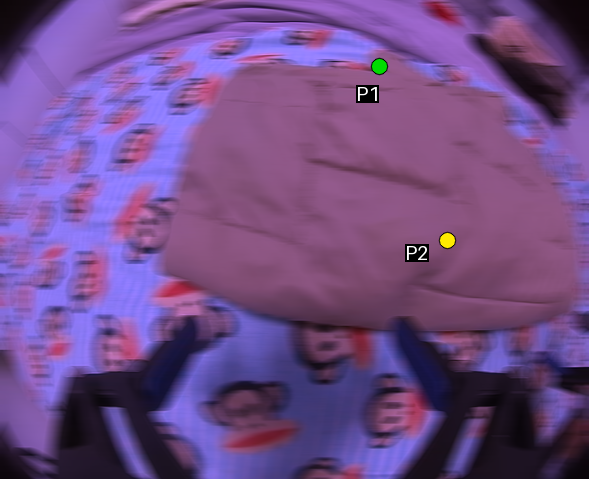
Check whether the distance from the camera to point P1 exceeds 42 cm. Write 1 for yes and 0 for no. 0
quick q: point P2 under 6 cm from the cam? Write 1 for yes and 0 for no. 0
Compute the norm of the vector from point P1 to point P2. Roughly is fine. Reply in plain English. I get 24 cm.
